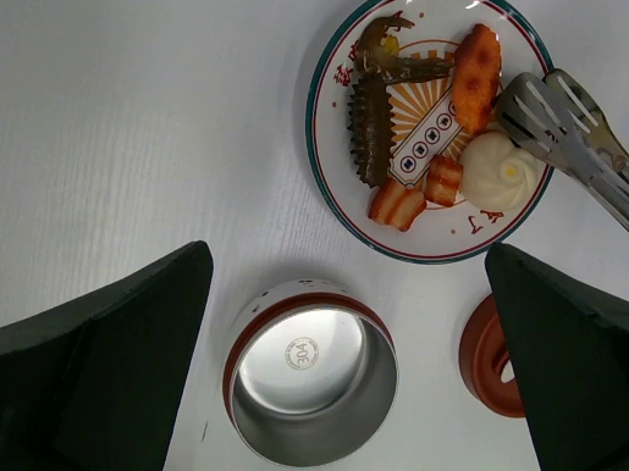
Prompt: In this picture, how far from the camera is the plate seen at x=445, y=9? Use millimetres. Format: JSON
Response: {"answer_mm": 332}

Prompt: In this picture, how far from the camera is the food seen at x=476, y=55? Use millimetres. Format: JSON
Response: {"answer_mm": 335}

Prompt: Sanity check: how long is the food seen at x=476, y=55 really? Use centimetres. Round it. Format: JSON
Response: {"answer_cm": 8}

